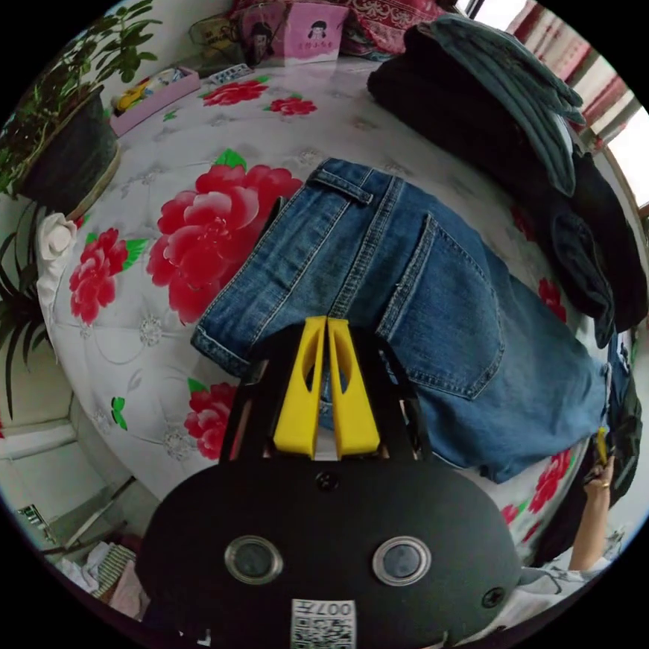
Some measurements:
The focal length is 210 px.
From the lens, the point at (290, 258) is about 15.7 centimetres away.
The distance between the camera and the point at (202, 397) comes out to 17.3 centimetres.
For the point at (294, 146) versus the point at (243, 334), closer to the camera is the point at (243, 334).
The point at (202, 397) lies at a distance from the point at (294, 146) of about 32.1 centimetres.
The direct distance between the point at (290, 258) and the point at (307, 286) works out to 2.7 centimetres.
The camera is separated from the point at (483, 191) by 25.5 centimetres.
